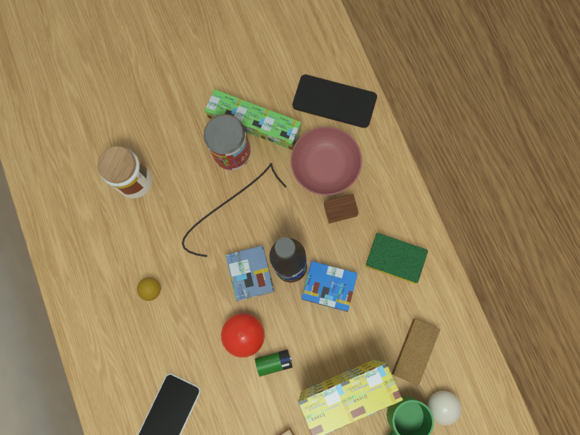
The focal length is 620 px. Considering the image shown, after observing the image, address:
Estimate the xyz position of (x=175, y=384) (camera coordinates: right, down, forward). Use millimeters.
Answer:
(-204, 298, 1102)

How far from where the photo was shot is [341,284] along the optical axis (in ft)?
3.630

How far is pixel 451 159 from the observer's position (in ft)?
6.438

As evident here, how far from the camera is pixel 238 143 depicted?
3.549ft

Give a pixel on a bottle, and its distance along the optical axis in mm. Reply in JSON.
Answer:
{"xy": [288, 259], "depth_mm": 949}

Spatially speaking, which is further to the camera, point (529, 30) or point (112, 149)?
point (529, 30)

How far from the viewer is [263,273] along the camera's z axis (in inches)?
43.97

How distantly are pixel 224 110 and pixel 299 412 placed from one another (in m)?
0.571

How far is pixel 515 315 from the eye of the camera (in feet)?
6.095

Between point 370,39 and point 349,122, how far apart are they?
972 mm

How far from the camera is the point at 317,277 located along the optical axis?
43.73 inches

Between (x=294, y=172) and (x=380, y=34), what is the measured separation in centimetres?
108.8

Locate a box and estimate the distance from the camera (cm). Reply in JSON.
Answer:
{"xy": [256, 119], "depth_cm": 116.5}

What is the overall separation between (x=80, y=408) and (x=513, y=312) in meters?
1.293

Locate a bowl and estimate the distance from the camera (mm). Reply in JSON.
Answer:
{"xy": [326, 161], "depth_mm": 1179}

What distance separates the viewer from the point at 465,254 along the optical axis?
1900mm

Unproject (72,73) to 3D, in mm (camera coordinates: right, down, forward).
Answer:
(-438, -289, 1241)

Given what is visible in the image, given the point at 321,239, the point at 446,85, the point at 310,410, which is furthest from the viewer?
the point at 446,85

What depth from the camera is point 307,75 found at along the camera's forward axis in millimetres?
1211

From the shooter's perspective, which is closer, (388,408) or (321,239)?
(388,408)
